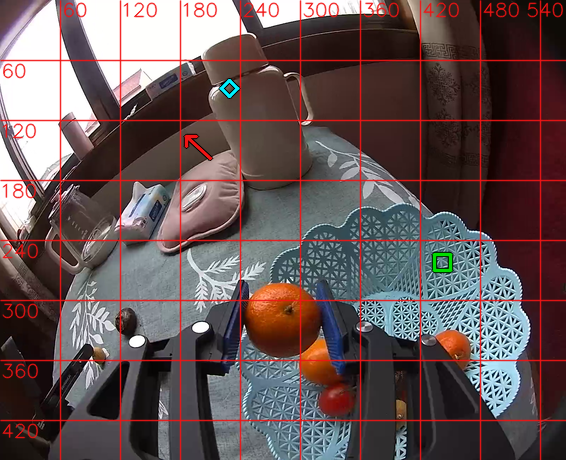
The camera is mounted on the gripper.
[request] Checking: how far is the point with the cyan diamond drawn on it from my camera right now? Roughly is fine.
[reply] 0.24 m
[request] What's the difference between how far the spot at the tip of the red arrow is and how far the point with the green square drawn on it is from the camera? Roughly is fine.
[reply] 0.34 m
